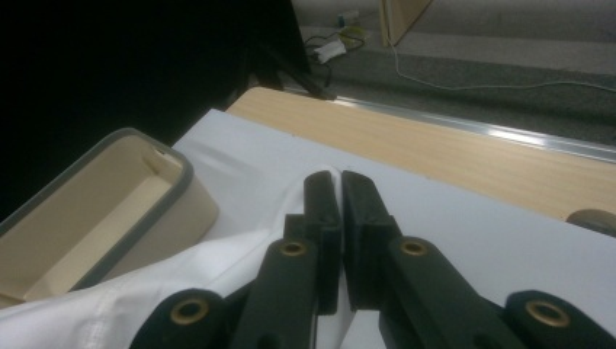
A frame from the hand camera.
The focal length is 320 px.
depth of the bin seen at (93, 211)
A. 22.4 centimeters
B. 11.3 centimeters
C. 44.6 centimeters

C

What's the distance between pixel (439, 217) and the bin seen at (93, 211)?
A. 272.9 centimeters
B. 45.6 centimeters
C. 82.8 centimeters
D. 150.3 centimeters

B

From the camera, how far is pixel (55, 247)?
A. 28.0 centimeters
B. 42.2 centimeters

B

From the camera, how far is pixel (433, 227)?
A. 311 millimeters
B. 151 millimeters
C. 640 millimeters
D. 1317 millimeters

A

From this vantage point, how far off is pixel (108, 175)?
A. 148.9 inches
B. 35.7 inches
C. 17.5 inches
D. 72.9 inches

C

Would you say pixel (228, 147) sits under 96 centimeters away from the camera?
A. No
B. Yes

B

